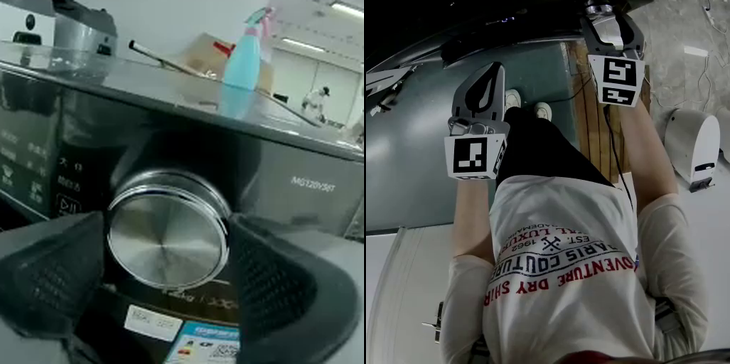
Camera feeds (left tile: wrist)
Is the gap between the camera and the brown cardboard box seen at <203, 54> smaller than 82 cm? no
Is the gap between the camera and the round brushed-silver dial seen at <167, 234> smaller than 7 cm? no
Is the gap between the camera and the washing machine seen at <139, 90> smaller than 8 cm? no
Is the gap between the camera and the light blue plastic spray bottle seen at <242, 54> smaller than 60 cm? yes
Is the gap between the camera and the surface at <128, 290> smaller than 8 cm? no
